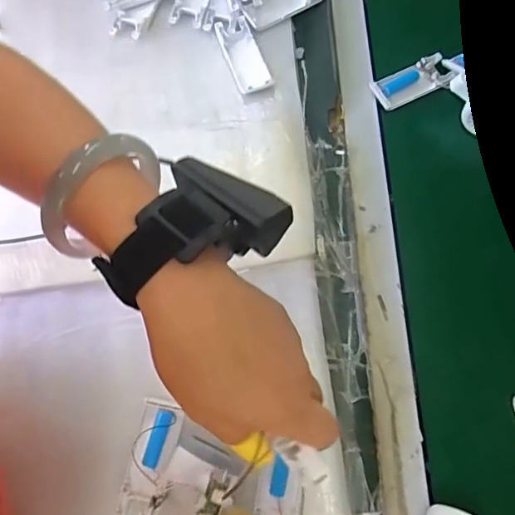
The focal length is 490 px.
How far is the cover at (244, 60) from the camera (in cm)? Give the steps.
Endpoints: (220, 21), (253, 93)
Physical span: about 9.4 cm
Span in pixels = sqrt((253 - 220)^2 + (93 - 21)^2) = 79 px
Distance = focal length * physical span / span in pixels = 490 * 9.4 / 79 = 58.3 cm
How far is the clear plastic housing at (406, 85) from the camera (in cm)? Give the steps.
Endpoints: (382, 107), (452, 73)
Physical span: about 9.5 cm
Span in pixels = sqrt((452 - 382)^2 + (107 - 73)^2) = 78 px
Distance = focal length * physical span / span in pixels = 490 * 9.5 / 78 = 59.7 cm
